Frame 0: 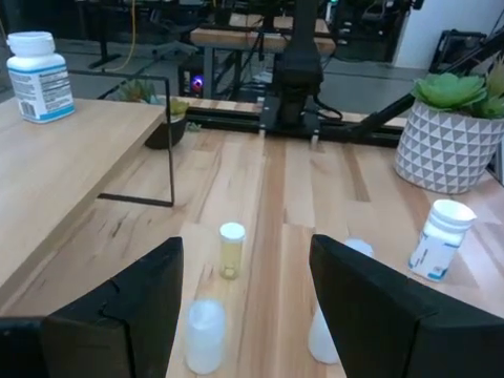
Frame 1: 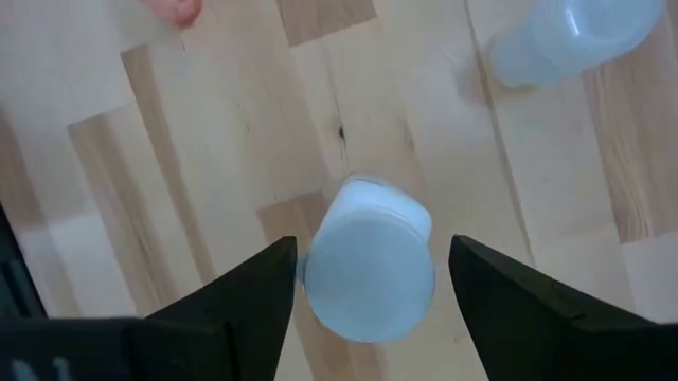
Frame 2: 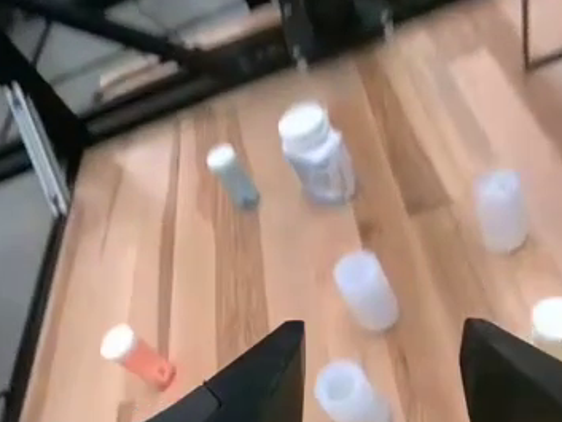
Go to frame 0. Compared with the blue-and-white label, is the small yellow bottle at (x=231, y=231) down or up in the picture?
down

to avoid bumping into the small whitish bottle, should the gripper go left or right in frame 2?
right

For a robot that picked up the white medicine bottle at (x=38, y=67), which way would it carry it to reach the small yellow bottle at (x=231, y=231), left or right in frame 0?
right

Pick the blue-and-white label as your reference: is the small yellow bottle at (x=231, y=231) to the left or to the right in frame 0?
right

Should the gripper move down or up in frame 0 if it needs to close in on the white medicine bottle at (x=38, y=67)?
up

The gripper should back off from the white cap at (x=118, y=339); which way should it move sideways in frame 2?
right

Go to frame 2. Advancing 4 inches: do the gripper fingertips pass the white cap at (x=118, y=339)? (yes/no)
no

